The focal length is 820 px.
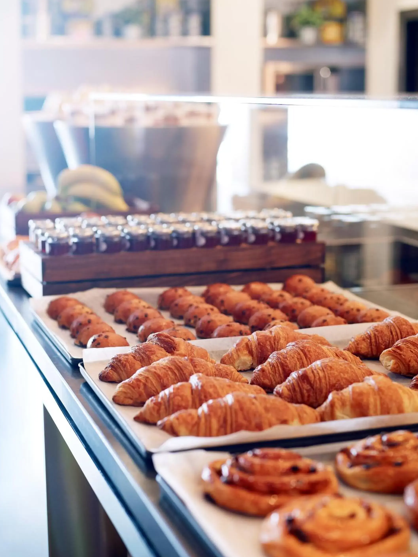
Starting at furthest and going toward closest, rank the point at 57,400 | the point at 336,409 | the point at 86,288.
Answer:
the point at 86,288 → the point at 57,400 → the point at 336,409

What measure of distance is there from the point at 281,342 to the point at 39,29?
394 cm

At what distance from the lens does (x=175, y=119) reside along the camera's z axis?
2882mm

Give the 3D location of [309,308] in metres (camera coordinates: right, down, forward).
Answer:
(0.18, 0.05, 1.47)

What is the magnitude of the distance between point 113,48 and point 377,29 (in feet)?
5.48

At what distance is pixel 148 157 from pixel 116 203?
46 centimetres

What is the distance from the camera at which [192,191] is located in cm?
253

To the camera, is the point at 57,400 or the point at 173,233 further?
the point at 173,233

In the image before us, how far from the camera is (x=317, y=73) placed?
17.5 feet

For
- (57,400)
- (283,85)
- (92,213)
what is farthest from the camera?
(283,85)

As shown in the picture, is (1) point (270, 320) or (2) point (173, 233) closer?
(1) point (270, 320)

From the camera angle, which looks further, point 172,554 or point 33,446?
point 33,446

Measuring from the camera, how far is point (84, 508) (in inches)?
51.2

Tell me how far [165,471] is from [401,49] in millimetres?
4737

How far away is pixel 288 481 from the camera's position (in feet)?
2.27

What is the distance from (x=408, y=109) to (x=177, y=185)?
161 centimetres

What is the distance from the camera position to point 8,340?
1701mm

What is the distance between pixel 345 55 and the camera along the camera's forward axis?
5.49 m

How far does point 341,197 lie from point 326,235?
0.12 m

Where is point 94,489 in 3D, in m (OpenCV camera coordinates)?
(-0.13, 0.24, 0.95)

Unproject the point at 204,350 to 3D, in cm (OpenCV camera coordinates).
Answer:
(-1, 10, 114)

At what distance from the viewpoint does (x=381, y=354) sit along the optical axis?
115 centimetres

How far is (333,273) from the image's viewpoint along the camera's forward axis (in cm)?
198
